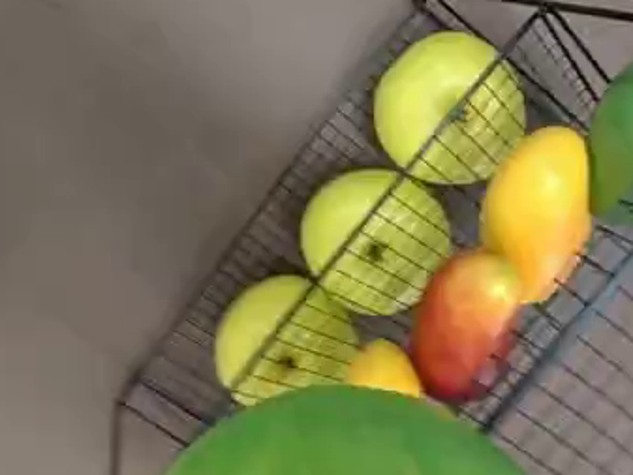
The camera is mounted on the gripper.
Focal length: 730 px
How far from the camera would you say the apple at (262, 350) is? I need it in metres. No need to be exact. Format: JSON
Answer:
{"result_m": 0.42}
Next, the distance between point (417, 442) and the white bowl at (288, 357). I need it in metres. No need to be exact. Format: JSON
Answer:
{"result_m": null}
